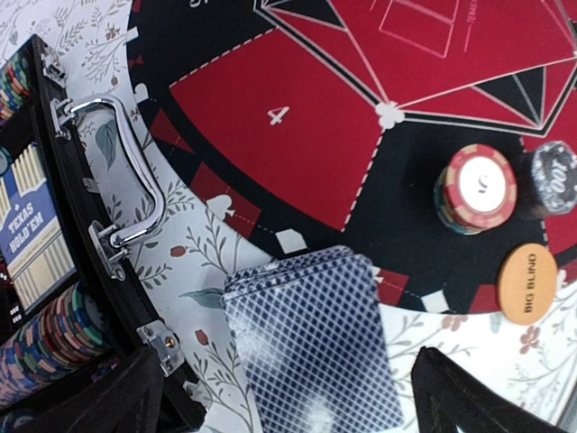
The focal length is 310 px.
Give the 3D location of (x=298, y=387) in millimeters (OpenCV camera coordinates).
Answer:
(5, 74, 116)

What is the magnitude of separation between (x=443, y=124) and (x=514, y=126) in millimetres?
54

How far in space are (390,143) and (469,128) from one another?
0.052 meters

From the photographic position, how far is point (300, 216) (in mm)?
156

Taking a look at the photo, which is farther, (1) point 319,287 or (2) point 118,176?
(2) point 118,176

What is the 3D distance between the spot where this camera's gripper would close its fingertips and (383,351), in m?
0.045

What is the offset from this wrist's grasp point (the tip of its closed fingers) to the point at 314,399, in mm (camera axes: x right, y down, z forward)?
(12, 28, 21)

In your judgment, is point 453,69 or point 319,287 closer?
point 319,287

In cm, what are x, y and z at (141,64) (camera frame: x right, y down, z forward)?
(-9.7, -10.0, 17.5)

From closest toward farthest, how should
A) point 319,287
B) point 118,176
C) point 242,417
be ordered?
1. point 319,287
2. point 242,417
3. point 118,176

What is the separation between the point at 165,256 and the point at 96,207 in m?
0.053

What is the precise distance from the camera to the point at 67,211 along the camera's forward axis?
134 millimetres

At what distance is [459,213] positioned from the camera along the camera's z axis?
0.124m

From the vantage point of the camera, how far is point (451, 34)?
161 millimetres

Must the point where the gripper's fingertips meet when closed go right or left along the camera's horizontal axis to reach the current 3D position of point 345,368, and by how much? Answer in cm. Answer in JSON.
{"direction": "right", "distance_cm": 2.4}

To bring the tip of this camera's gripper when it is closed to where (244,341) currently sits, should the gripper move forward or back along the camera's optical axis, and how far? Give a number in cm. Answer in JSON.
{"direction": "forward", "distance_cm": 2.7}

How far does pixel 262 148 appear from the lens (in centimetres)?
16.2

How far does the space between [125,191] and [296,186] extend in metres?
0.102

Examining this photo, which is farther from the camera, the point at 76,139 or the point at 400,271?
the point at 76,139

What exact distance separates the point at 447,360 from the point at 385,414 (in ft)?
0.183

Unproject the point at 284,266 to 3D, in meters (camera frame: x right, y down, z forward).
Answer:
(-0.001, 0.025, 0.142)

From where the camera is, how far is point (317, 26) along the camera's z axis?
168mm

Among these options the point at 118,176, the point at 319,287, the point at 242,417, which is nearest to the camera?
the point at 319,287

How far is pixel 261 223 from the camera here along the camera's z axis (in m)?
0.157

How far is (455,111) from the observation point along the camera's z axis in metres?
0.155

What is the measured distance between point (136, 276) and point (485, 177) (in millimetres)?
190

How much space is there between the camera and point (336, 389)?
0.375 ft
